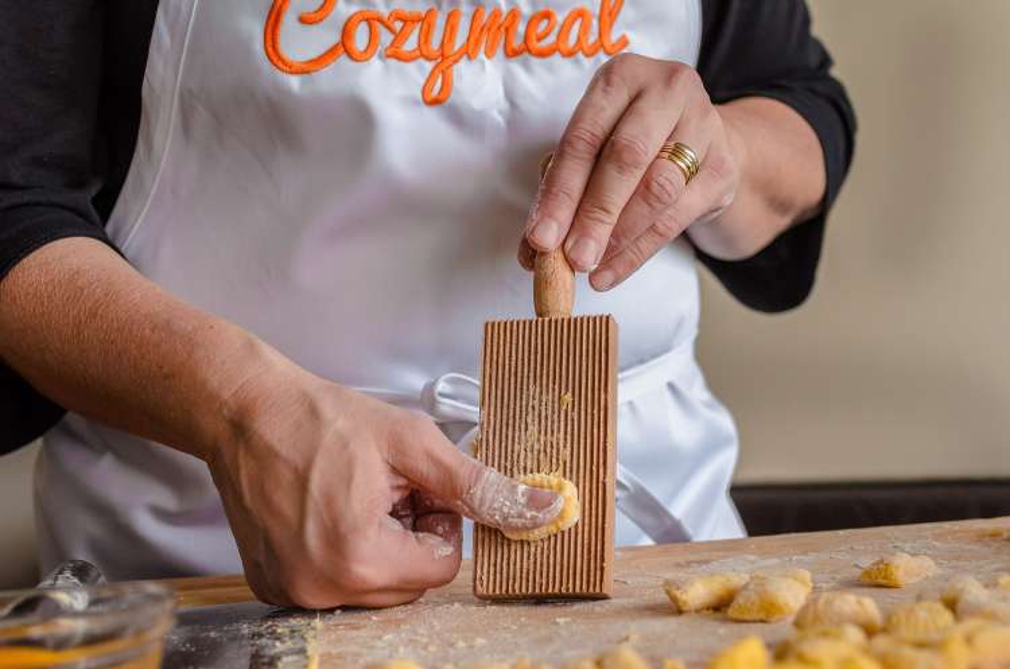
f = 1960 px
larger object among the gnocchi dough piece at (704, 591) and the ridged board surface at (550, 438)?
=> ridged board surface
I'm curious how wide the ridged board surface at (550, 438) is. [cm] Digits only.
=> 6.1
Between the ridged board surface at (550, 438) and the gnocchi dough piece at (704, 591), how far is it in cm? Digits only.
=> 9.8
